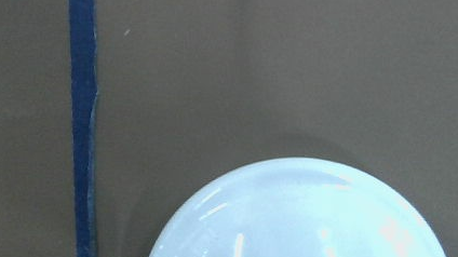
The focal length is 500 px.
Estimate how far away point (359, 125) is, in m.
0.183
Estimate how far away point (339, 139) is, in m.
0.183
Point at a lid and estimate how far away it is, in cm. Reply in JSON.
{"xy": [300, 241], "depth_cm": 17.6}
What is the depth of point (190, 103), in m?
0.183
